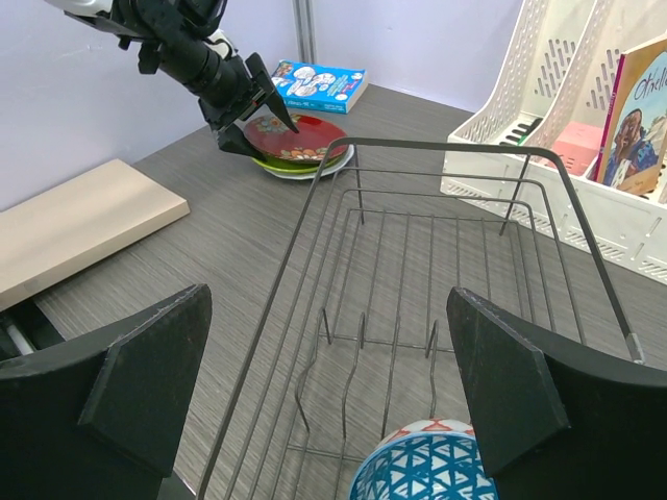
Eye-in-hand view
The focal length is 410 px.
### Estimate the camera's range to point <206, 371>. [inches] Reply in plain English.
From the lens, point <206, 371> is about 15.7 in away.

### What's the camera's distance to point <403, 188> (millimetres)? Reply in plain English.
The depth of point <403, 188> is 585 mm.

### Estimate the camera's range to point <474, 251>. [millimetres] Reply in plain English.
The distance from the camera to point <474, 251> is 490 mm.

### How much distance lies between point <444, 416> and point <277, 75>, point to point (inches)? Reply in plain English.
In the real scene, point <444, 416> and point <277, 75> are separated by 28.6 in, point to point.

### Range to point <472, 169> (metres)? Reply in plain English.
The range from the camera to point <472, 169> is 0.518 m.

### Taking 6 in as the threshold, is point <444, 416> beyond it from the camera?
yes

